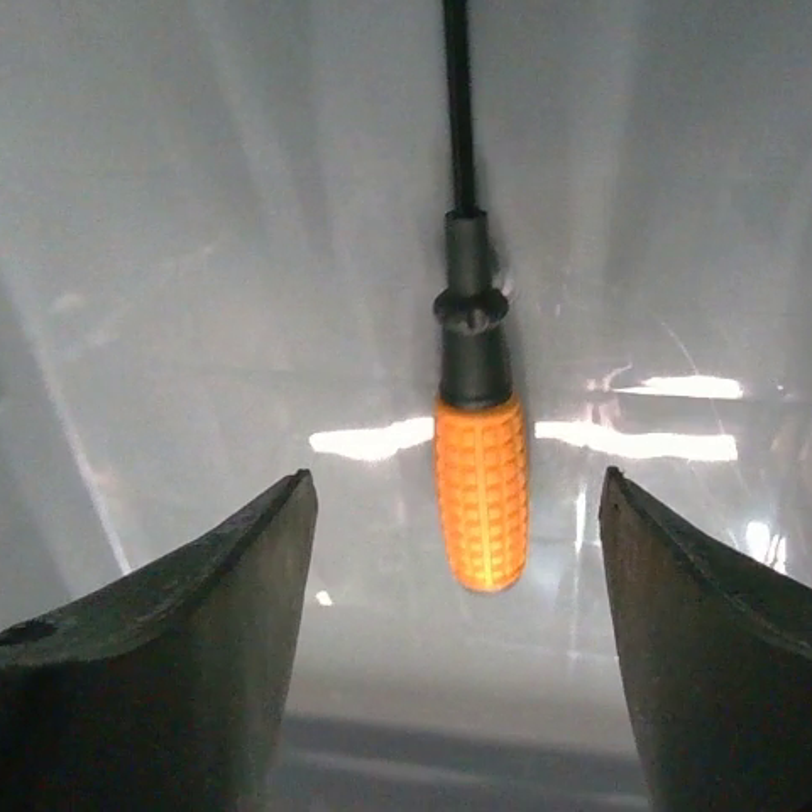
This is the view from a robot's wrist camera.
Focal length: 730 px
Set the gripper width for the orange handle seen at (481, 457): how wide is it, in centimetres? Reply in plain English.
The real width of the orange handle seen at (481, 457) is roughly 2.1 cm.
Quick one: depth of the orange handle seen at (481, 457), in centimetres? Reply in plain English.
The orange handle seen at (481, 457) appears at a camera distance of 16.4 cm.
